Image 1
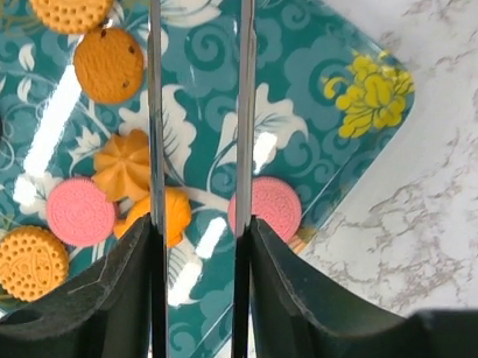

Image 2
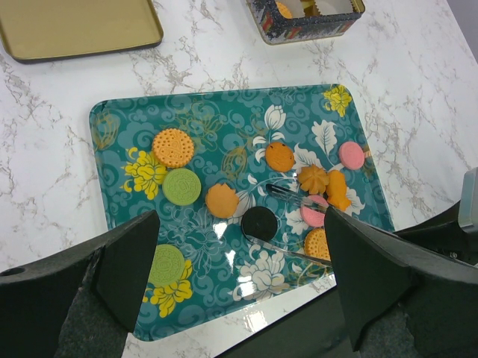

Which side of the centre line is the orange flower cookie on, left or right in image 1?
left
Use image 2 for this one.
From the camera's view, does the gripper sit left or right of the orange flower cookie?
left
